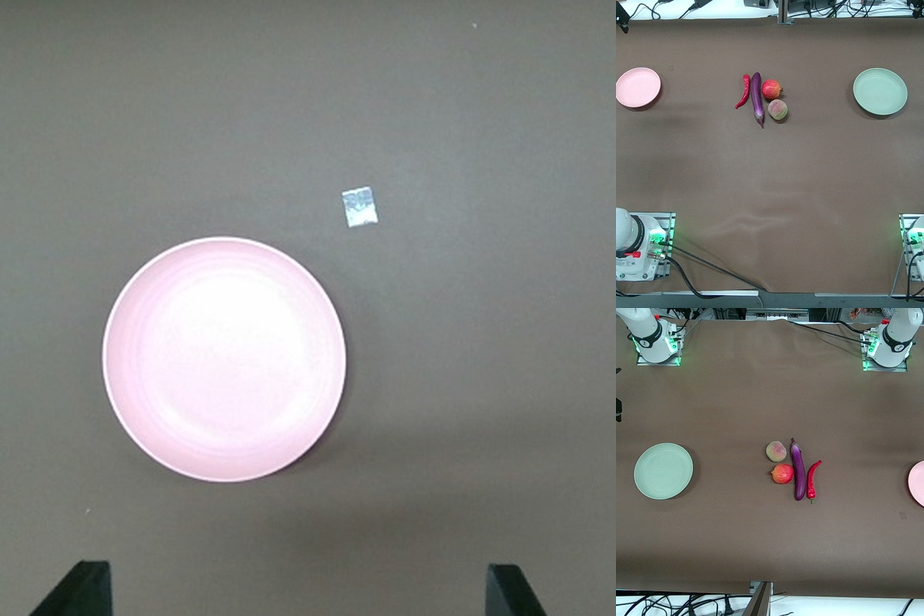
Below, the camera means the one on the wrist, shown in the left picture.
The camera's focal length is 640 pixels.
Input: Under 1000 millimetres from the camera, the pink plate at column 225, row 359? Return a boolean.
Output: true
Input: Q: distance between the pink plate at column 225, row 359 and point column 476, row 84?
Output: roughly 30.4 centimetres
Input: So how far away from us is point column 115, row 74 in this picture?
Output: roughly 54.7 centimetres
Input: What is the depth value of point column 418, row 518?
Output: roughly 52.2 centimetres
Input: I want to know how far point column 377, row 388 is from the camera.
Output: roughly 52.5 centimetres
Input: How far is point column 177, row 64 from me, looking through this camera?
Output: roughly 54.1 centimetres
